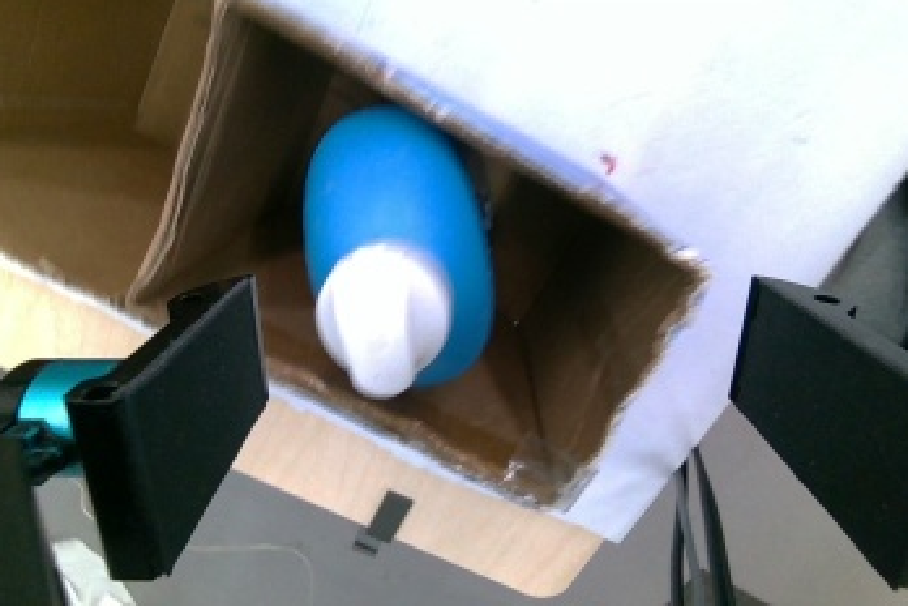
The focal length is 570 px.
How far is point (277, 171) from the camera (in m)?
0.271
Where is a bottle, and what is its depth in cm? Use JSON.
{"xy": [400, 228], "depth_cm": 14.8}
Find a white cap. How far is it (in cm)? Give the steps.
Position in the image: (384, 322)
Edge pixels: (339, 364), (426, 263)
Span in the image = √((426 − 339)² + (364 − 263)²) = 133 px
Physical span ≈ 3.2 cm
Distance = focal length × physical span ÷ span in the image = 570 × 3.2 ÷ 133 = 13.7 cm
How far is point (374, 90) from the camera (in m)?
0.301
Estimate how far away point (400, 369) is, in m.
0.133
